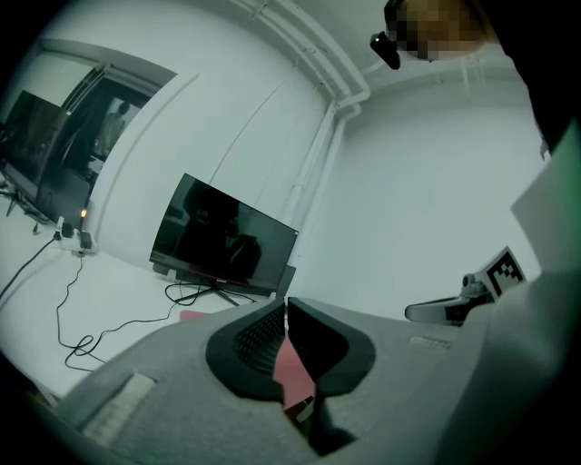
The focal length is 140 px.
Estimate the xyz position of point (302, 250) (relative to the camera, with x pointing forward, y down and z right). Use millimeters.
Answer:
(1026, 146, 111)

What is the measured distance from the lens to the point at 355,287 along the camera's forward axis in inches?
34.13

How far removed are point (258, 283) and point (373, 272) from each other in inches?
29.35

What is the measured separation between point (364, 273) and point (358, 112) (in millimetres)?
1669

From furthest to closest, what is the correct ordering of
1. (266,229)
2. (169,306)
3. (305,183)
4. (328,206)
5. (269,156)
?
(328,206)
(305,183)
(269,156)
(266,229)
(169,306)

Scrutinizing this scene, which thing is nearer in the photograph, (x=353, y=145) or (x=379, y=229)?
(x=379, y=229)

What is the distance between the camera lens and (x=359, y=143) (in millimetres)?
1271

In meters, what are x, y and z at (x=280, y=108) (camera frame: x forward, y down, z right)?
(0.860, -0.954, -0.054)

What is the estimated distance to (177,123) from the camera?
1.649 feet

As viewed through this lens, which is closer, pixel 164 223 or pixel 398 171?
pixel 164 223

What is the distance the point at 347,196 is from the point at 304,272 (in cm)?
78.7

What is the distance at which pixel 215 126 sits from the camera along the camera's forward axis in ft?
2.072

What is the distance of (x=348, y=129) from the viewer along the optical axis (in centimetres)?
146.8

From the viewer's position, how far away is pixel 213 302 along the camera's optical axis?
0.526 m

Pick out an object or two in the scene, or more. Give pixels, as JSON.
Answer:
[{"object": "mat", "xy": [192, 316]}]

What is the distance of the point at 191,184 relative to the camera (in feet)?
1.479

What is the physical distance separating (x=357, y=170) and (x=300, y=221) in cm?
78.4

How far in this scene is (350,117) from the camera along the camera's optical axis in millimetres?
1226
